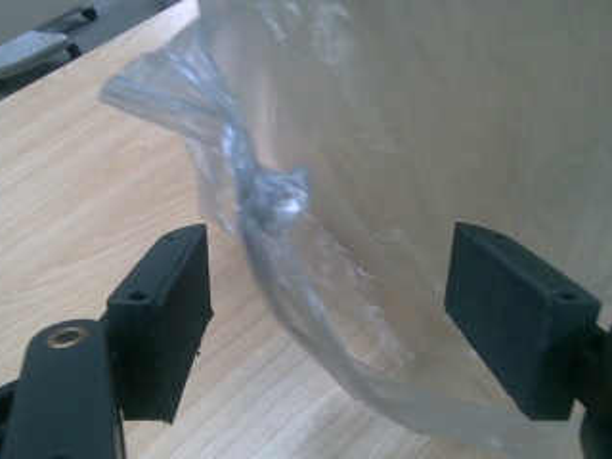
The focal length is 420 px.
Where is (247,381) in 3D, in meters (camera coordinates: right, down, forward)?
(-0.025, 0.065, 0.175)

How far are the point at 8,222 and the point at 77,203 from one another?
4.9cm

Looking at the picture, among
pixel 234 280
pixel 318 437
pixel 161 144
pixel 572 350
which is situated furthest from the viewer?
pixel 161 144

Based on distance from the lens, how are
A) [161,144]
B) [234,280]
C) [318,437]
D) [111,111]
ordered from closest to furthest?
[318,437] < [234,280] < [161,144] < [111,111]

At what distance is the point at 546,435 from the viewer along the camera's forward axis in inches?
5.59

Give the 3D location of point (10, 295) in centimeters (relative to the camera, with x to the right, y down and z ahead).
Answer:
(-16.7, 3.7, 22.5)

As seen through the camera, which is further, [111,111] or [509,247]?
[111,111]

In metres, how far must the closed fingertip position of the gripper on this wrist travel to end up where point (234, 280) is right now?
0.103

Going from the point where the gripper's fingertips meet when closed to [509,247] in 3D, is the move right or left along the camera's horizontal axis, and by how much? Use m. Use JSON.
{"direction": "right", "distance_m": 0.039}

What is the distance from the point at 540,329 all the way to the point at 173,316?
6.3cm

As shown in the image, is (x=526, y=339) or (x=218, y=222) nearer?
(x=526, y=339)

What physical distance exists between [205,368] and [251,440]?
38 mm

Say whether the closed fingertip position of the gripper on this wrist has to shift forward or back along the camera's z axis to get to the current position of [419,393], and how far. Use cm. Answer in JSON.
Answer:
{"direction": "forward", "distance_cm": 4.7}

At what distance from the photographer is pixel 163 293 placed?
6.8cm

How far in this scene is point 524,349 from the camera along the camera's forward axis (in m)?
0.076

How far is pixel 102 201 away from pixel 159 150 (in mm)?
52

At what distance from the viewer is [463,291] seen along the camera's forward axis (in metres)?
0.096

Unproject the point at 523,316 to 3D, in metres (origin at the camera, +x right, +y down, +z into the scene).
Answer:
(0.039, 0.016, 0.077)

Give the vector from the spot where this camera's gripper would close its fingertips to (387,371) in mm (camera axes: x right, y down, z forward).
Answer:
(28, 50, 54)

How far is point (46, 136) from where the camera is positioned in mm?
316

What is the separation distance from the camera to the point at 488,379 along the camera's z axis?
16.1 cm

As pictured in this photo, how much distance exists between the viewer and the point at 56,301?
0.217 m

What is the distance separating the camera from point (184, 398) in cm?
17.5

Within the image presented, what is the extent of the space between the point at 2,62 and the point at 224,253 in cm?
188.6

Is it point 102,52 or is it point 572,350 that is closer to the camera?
point 572,350

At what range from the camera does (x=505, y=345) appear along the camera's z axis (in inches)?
3.19

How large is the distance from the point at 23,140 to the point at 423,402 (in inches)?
13.43
